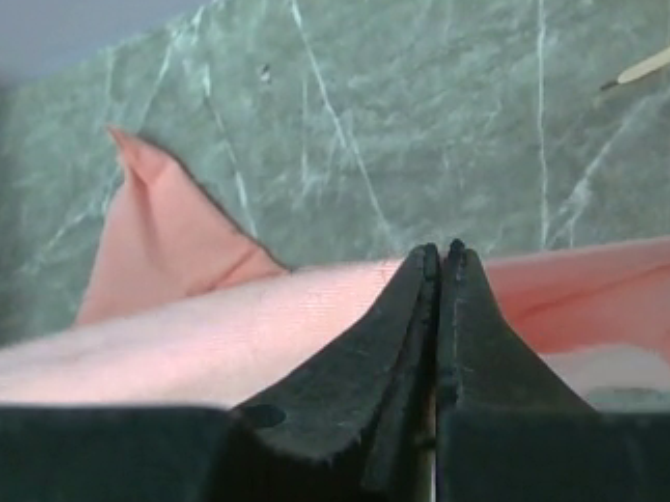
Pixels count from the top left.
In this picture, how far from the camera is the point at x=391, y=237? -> 61.9 cm
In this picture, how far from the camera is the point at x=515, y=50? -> 58.8 cm
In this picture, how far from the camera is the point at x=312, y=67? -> 67.6 cm
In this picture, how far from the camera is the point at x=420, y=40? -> 62.9 cm
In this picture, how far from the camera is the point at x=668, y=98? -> 52.8 cm
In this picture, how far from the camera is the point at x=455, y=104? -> 60.7 cm
